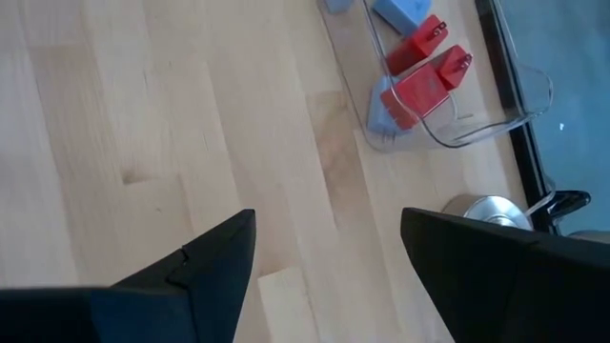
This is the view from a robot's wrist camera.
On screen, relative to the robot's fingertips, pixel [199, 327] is lower.
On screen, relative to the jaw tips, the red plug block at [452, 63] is higher.
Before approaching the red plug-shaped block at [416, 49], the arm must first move 108 millimeters to the right and 60 millimeters up.
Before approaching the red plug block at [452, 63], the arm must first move 149 millimeters to the right and 46 millimeters up.
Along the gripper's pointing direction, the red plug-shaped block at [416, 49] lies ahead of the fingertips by 255 millimeters.
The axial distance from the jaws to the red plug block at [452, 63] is 255 millimeters.
